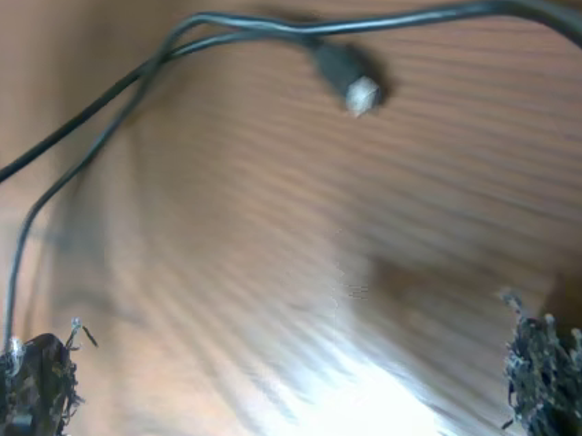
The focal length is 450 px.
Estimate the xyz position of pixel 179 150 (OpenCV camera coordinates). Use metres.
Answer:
(-0.050, -0.030, 0.196)

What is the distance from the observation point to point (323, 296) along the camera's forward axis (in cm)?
13.8

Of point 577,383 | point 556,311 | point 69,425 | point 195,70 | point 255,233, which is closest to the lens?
point 577,383

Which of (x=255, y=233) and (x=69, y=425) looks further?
(x=69, y=425)

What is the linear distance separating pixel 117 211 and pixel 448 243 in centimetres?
16.8

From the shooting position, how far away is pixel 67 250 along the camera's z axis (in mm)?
253

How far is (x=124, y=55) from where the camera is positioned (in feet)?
0.786

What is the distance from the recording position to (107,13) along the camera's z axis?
26.0cm

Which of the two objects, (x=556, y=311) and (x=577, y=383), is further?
(x=556, y=311)

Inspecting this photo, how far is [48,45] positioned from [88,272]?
0.615 feet

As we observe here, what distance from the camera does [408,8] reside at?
132 mm

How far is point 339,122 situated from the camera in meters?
0.142

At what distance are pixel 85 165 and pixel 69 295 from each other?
75 mm

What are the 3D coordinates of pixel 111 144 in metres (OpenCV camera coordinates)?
(-0.097, -0.040, 0.236)

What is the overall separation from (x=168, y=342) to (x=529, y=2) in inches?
6.65

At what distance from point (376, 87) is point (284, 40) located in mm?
49

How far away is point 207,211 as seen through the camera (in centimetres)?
17.8

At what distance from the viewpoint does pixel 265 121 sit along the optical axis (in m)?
0.164

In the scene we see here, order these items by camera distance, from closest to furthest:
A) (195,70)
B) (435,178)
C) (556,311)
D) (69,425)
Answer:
(556,311)
(435,178)
(195,70)
(69,425)

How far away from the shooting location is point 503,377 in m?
0.104

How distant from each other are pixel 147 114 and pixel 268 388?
0.143m

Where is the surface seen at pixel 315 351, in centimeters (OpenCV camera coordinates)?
(0.7, 4.1, 13.8)
